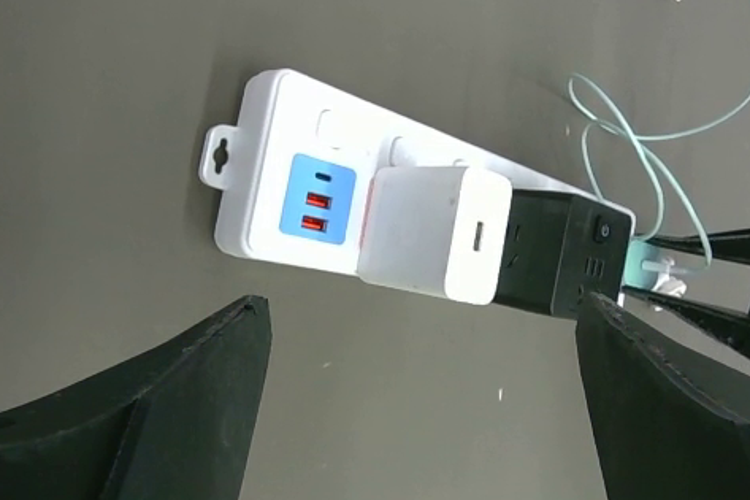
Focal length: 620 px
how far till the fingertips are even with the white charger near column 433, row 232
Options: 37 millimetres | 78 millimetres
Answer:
78 millimetres
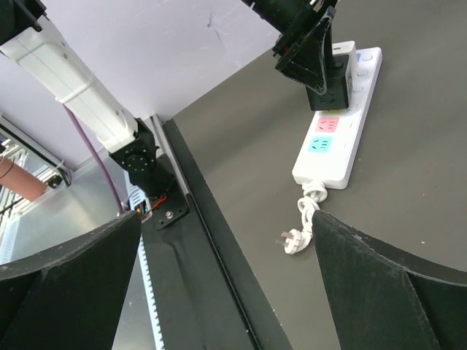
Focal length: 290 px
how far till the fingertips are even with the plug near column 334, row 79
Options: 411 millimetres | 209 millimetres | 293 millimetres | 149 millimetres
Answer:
293 millimetres
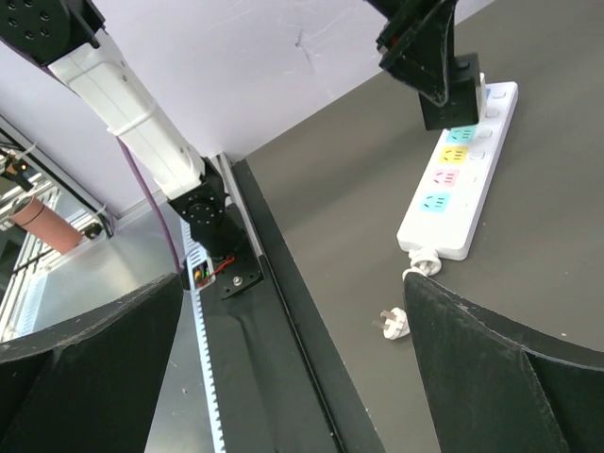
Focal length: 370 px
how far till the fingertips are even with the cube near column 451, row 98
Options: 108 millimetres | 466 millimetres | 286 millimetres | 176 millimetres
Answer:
286 millimetres
